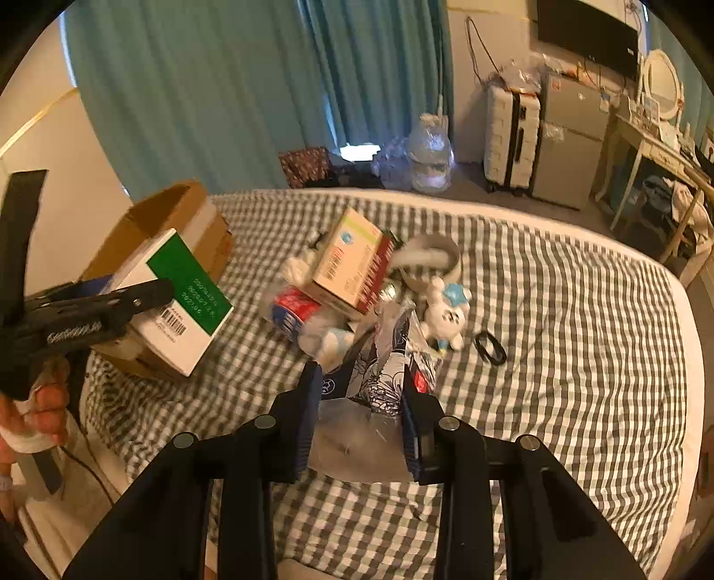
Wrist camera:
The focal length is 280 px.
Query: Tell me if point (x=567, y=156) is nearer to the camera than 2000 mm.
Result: yes
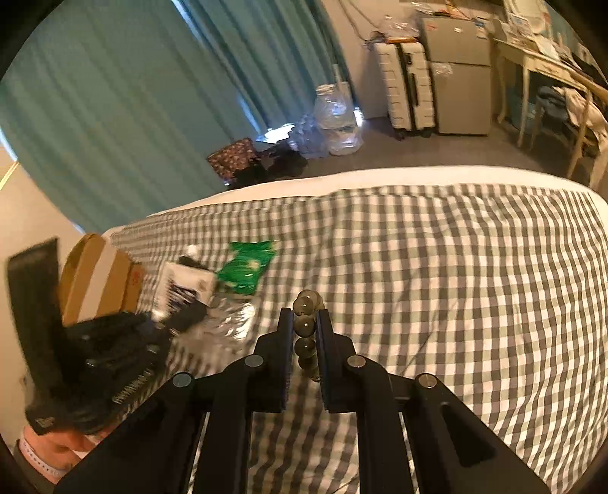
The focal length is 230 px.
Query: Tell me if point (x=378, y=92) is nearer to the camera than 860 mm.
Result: no
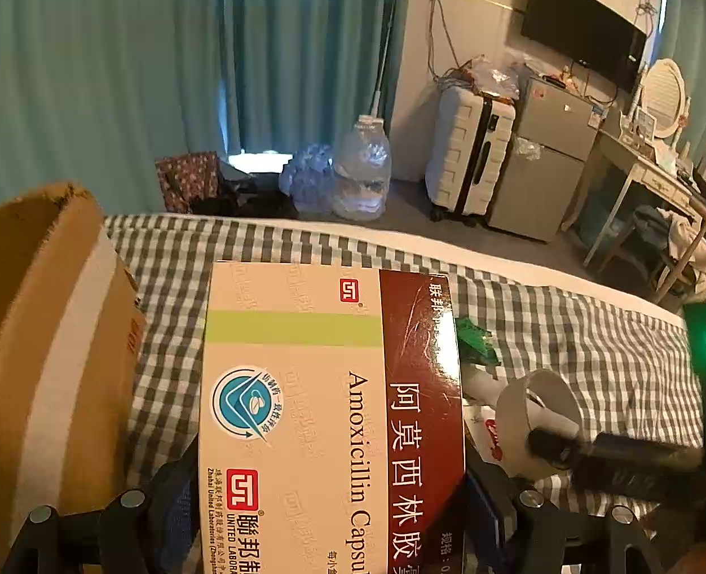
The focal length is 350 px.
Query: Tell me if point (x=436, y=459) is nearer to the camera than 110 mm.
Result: yes
